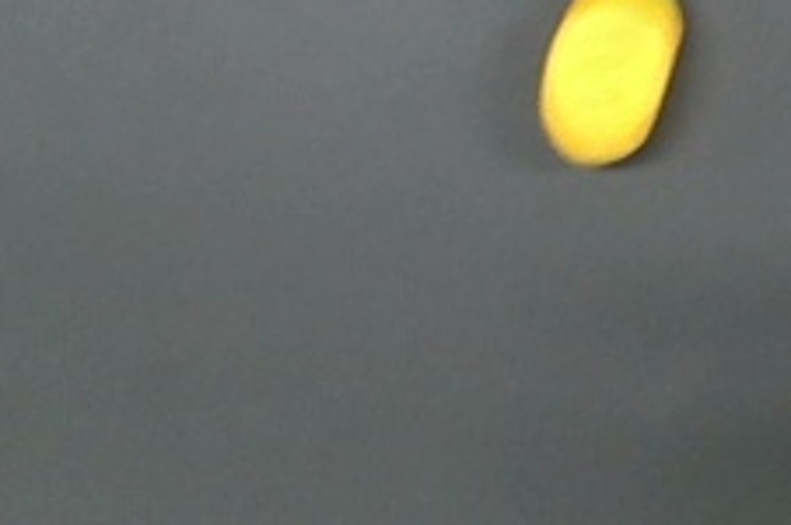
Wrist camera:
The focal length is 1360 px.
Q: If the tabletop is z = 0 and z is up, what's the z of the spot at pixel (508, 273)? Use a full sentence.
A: Measured up from the tabletop, the spot at pixel (508, 273) is at 0.000 metres.
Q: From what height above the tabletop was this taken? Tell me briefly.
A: The camera is 0.570 metres above the tabletop.
